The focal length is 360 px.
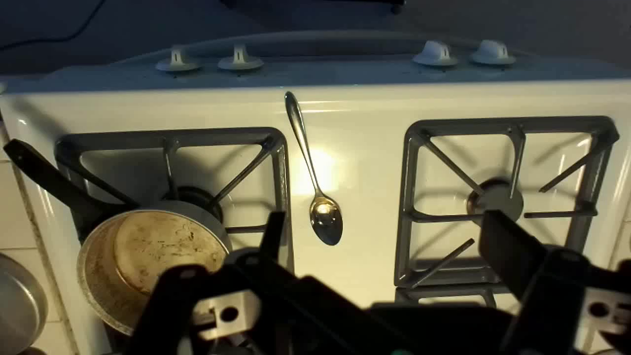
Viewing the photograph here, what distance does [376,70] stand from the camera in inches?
17.28

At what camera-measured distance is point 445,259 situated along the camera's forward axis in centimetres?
48.4

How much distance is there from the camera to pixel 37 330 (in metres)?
0.46

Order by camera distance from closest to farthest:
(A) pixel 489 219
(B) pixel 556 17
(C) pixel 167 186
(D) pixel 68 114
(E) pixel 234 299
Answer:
(E) pixel 234 299
(A) pixel 489 219
(D) pixel 68 114
(C) pixel 167 186
(B) pixel 556 17

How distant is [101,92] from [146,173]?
107mm

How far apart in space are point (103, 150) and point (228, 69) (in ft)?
0.59

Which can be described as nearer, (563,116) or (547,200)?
(563,116)

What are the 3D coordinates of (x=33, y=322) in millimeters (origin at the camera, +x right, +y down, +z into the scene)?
(-358, 178, 455)

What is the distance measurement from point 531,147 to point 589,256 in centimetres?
18.7

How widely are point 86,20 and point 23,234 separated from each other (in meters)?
0.81

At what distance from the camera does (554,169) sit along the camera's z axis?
45.1cm

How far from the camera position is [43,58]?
1033mm

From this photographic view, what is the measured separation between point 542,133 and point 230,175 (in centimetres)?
38.5

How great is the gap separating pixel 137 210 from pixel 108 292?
0.12m

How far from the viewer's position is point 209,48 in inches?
18.42

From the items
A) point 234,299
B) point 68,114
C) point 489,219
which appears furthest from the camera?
point 68,114

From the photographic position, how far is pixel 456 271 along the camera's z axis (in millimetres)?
495

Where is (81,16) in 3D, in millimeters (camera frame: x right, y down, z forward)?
(-660, -458, 1007)

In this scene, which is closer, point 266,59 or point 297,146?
point 297,146

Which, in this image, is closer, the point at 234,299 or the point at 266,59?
the point at 234,299

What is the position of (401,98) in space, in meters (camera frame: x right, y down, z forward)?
(0.094, -0.093, 0.409)

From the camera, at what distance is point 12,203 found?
433 mm

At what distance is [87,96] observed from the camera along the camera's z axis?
394 millimetres
